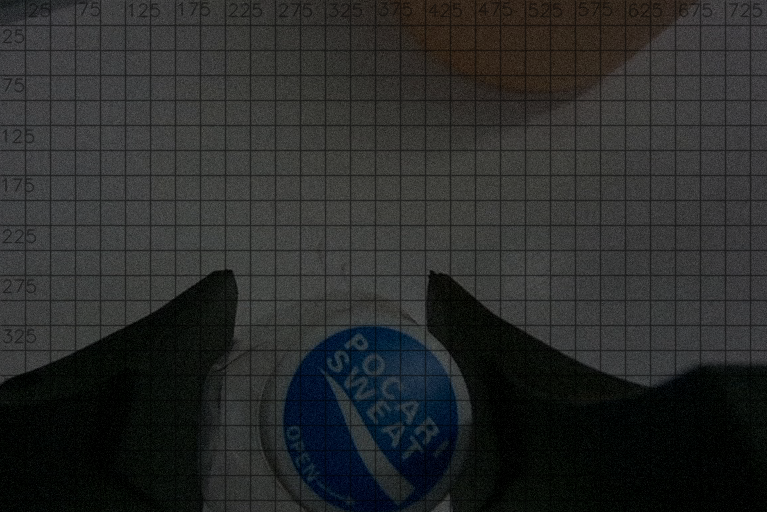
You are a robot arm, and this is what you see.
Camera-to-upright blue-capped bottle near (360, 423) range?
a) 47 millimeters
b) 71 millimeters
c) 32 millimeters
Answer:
b
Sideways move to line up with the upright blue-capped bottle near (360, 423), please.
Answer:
Right 7 millimeters
